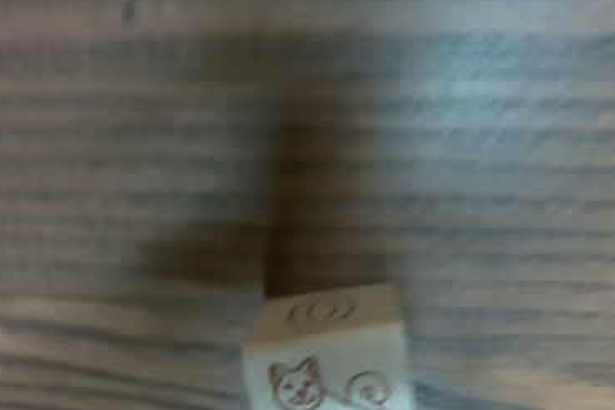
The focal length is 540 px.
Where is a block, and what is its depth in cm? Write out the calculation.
Location: (325, 359)
Edges: (249, 395), (406, 371)
Span in pixels = √((406 − 249)² + (395 − 371)²) = 159 px
Physical span ≈ 2.9 cm
Depth = focal length × physical span / span in pixels = 540 × 2.9 / 159 = 9.8 cm
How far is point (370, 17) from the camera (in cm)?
11.4
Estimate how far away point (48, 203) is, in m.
0.118
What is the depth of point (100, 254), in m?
0.121
